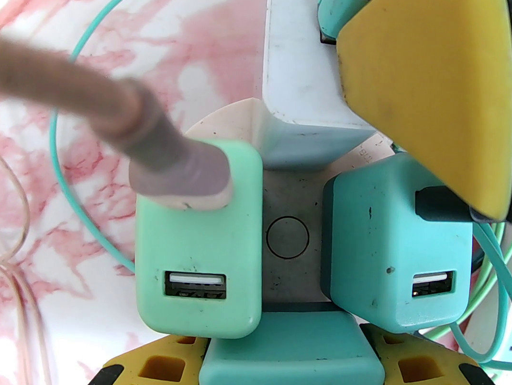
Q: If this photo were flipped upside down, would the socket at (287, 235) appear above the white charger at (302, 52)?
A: Yes.
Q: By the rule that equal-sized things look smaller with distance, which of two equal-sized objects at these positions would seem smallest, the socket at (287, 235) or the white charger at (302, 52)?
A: The socket.
